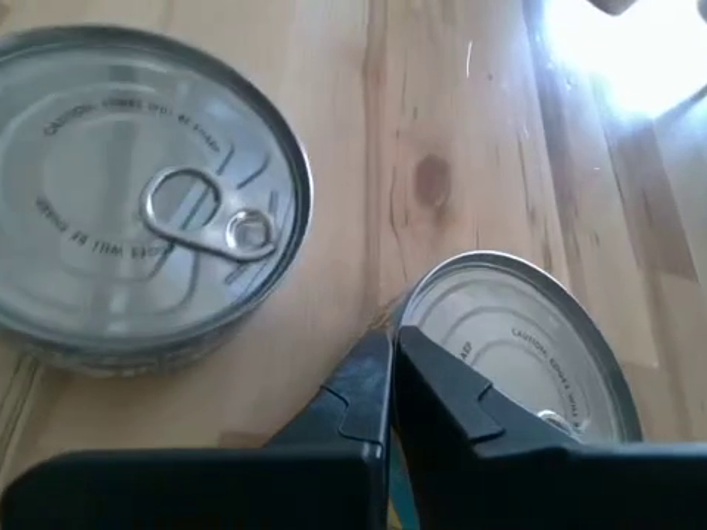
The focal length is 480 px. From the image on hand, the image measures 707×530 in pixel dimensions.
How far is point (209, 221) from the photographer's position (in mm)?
114

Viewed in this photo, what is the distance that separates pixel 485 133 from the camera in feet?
0.719

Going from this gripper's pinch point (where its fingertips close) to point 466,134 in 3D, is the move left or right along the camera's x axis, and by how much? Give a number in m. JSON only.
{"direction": "right", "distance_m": 0.040}

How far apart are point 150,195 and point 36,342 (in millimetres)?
39

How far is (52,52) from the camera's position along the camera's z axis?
114mm

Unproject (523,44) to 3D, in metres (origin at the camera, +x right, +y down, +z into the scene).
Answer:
(0.095, -0.123, 0.266)

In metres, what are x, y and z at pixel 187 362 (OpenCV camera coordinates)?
(-0.045, 0.026, 0.128)

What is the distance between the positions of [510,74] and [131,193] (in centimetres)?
20.8

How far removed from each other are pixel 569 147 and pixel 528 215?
61mm

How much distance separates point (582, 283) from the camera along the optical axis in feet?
0.667

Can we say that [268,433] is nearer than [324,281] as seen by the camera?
Yes

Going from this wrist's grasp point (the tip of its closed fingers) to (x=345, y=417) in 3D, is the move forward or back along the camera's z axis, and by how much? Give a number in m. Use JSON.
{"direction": "back", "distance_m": 0.044}

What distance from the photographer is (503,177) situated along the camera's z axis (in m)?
0.211

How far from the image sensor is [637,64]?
31.3cm

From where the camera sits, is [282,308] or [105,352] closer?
[105,352]

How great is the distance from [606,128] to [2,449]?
11.53 inches

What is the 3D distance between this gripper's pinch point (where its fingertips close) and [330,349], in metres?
0.042

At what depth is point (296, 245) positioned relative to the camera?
119mm

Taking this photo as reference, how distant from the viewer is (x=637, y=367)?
0.640 feet

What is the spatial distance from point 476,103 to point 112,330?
19.0 centimetres

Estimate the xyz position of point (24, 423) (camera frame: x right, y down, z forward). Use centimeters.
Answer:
(-7.6, 3.7, 10.9)

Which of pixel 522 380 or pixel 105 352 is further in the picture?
pixel 522 380

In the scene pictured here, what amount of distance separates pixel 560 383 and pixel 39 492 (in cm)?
13.2

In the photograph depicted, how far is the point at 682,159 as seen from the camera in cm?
28.3

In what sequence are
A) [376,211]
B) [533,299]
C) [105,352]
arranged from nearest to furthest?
1. [105,352]
2. [533,299]
3. [376,211]

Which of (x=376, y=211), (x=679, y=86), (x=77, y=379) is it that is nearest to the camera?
(x=77, y=379)

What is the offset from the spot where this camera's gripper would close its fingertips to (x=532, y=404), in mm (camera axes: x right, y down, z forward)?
(38, 19, 20)
